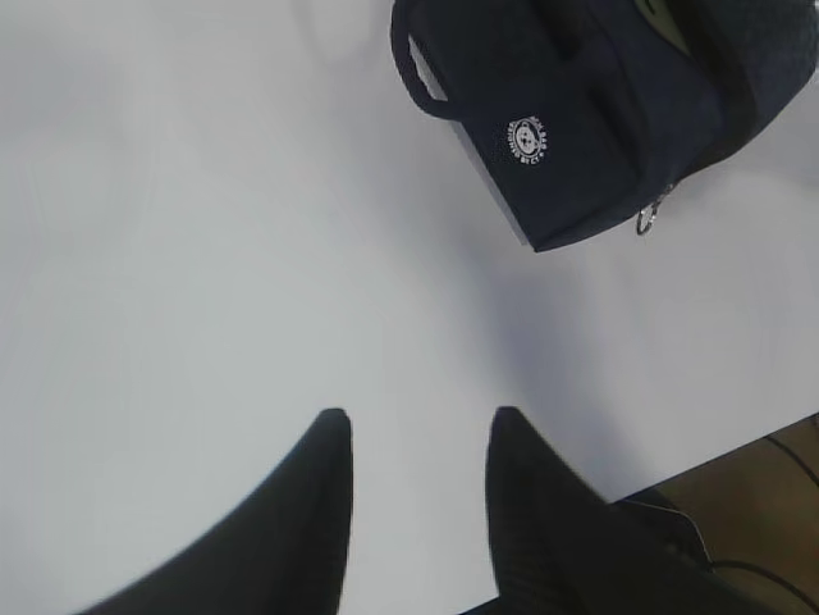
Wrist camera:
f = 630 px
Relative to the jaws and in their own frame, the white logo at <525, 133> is 0.072 m to the right, 0.020 m up and 0.328 m forward.
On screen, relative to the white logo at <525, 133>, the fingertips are lower.
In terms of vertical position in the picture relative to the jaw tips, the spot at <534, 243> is further up.
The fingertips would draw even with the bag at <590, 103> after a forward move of 0.272 m.
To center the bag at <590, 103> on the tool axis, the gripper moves 0.098 m to the right and 0.044 m up.
